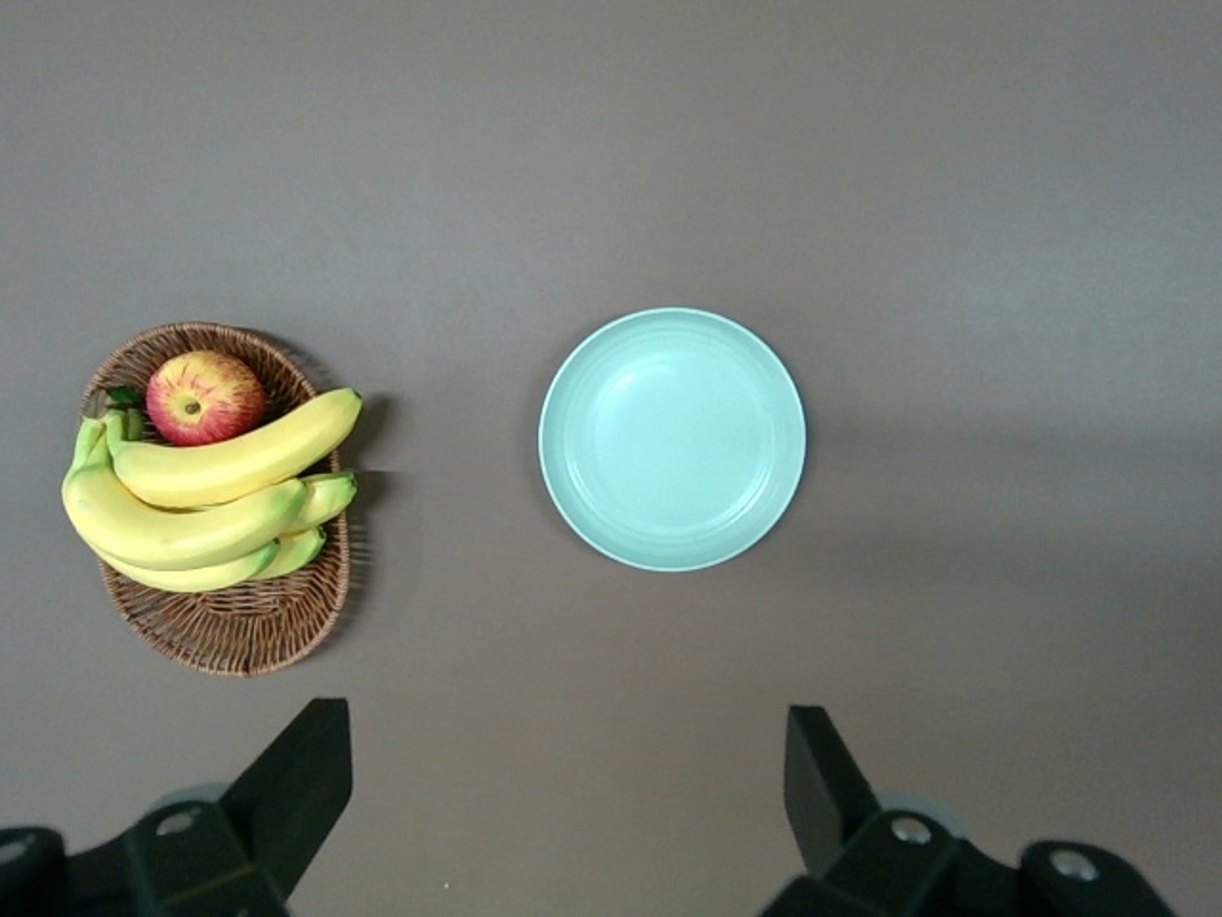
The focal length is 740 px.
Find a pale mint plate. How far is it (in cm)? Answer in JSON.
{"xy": [673, 442], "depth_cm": 57.2}
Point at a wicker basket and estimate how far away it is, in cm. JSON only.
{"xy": [220, 623], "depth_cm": 60.6}
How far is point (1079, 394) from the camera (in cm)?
55.8
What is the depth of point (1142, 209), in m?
0.535
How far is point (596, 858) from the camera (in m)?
0.638
